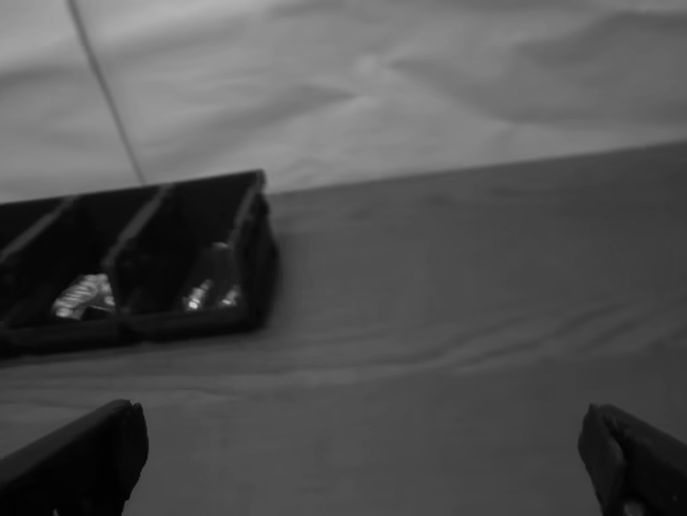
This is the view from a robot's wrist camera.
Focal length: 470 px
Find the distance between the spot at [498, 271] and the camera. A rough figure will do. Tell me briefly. The spot at [498, 271] lies at roughly 16 in from the camera.
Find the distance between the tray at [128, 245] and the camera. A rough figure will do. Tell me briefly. The tray at [128, 245] lies at roughly 15 in from the camera.
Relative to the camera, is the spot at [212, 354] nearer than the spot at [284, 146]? yep
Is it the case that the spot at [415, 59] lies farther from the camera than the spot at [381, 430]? yep
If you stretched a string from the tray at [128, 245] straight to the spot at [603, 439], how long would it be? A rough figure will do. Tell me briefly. Measured in 3D, the distance from the tray at [128, 245] to the spot at [603, 439] is 14 in.
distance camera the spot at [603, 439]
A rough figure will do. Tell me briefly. The depth of the spot at [603, 439] is 3 in.
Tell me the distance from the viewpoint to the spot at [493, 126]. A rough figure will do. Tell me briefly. The distance between the lens and the spot at [493, 126] is 22 in.
